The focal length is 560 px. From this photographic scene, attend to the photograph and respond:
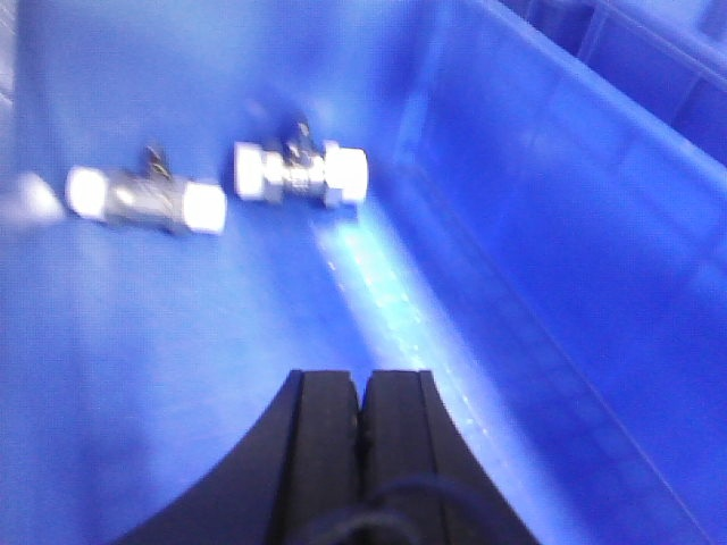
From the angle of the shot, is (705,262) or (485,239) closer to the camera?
(705,262)

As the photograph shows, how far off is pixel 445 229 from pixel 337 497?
387 mm

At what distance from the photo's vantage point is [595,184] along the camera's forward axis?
13.03 inches

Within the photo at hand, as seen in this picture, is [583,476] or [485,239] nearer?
[583,476]

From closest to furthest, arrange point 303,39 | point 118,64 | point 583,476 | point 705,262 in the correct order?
point 705,262, point 583,476, point 118,64, point 303,39

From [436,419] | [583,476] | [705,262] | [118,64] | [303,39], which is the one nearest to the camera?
[436,419]

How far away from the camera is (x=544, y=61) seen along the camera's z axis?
1.139 feet

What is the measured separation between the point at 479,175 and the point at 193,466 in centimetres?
28.4

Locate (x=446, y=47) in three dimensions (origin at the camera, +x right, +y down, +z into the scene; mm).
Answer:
(75, -153, 433)

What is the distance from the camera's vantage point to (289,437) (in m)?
0.086

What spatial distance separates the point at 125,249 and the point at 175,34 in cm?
14.4

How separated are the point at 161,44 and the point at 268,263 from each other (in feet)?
0.520

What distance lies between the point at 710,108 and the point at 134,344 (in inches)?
16.96

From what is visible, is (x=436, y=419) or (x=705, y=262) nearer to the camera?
(x=436, y=419)

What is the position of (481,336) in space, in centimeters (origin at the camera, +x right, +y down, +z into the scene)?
(8.9, 6.2, 37.9)

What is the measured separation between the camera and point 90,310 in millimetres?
338

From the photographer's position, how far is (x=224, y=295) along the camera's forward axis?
0.365 meters

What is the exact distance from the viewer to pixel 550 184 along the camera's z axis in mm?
365

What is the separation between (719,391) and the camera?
0.895 feet

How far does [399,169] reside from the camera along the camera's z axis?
0.463m

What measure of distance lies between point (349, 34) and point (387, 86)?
5.3 cm

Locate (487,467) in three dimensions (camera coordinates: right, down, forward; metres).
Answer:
(0.076, 0.122, 0.308)

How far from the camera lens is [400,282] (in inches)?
16.17
